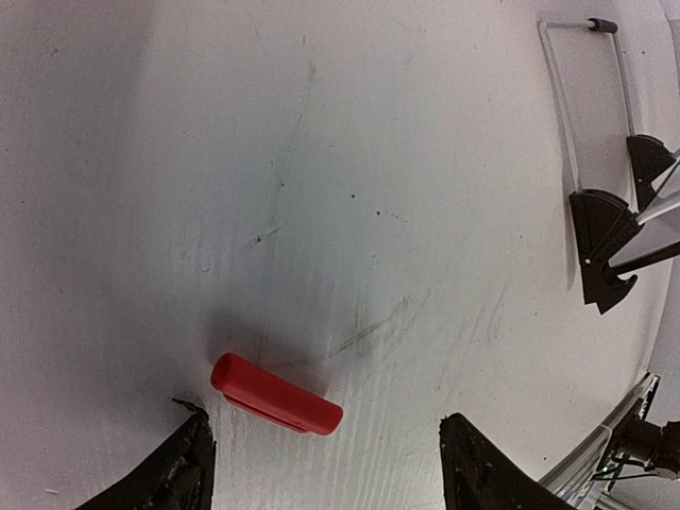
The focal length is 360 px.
[INFO] the spot at pixel (271, 322) distance from viewpoint: 0.101 metres.
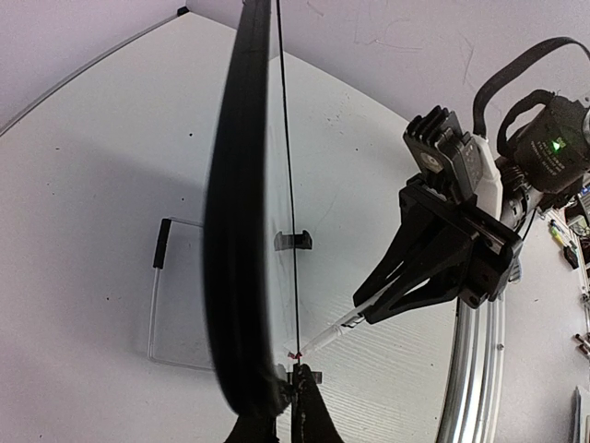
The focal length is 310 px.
[INFO] the spot at pixel (432, 106) distance from viewpoint: 0.615 metres.
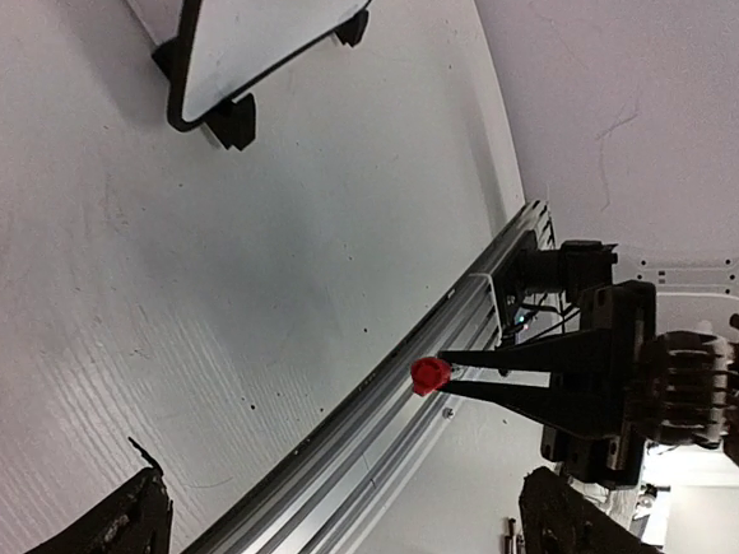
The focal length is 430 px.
[INFO] the spot at pixel (209, 238) distance from viewpoint: 0.228 metres.
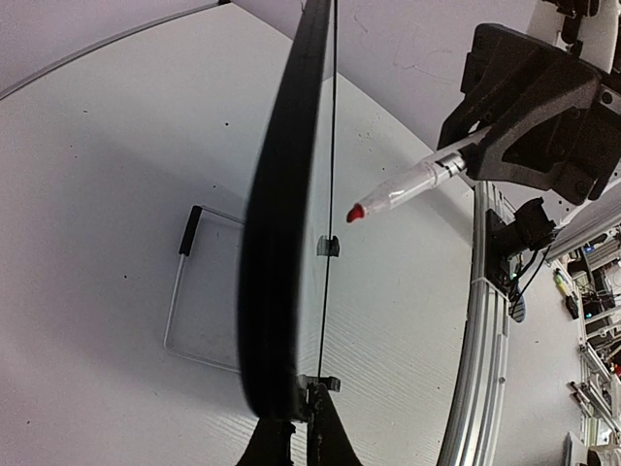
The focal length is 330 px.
[INFO] the spot at pixel (122, 163) distance from viewpoint: 0.324 metres.
